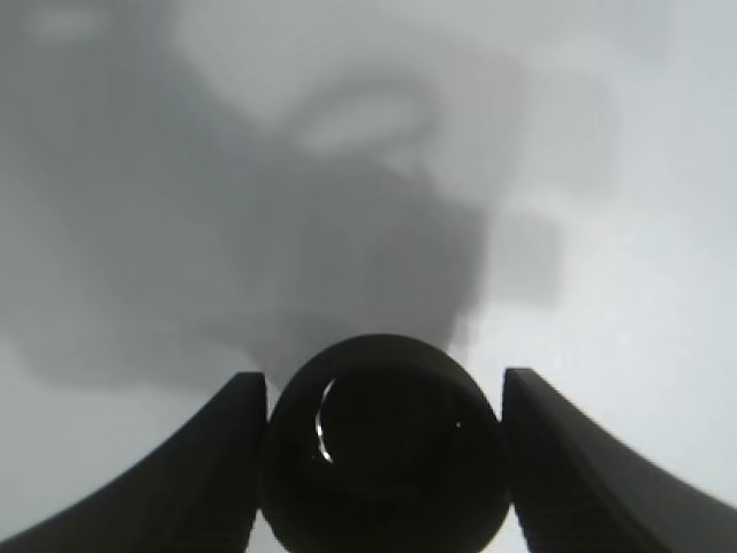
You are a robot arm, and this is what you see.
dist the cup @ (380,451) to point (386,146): 7.9 cm
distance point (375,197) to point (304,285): 3.2 cm
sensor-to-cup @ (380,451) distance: 14.9 cm
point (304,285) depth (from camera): 16.1 cm
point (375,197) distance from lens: 15.5 cm
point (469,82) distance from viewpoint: 14.7 cm
